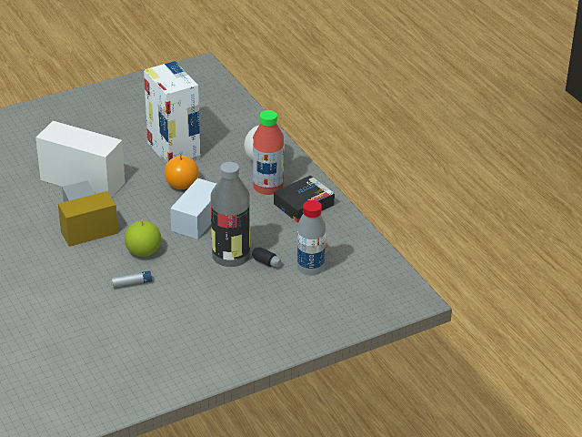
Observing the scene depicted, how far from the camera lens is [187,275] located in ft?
8.016

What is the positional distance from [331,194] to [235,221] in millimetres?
243

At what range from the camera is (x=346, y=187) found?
392.8 cm

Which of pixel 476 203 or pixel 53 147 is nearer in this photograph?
pixel 53 147

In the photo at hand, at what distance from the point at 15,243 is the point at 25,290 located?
5.04 inches

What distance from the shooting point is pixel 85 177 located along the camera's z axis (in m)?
2.596

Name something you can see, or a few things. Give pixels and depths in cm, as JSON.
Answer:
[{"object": "plug", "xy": [265, 257], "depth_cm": 245.2}, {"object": "battery", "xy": [131, 279], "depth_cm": 241.0}]

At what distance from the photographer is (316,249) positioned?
7.923 ft

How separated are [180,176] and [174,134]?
3.60 inches

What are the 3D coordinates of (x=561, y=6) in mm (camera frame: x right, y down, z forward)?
(866, -677, 4712)

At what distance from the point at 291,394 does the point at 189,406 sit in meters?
1.110

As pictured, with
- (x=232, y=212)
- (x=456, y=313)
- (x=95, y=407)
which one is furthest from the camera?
(x=456, y=313)

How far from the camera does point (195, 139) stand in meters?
2.675

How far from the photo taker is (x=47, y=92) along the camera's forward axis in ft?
14.029

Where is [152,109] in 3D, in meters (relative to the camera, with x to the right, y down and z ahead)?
(-0.251, -0.197, 2.669)

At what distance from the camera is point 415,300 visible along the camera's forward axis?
2400 millimetres

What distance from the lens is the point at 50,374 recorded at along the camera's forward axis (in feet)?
7.389

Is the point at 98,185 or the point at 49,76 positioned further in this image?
the point at 49,76
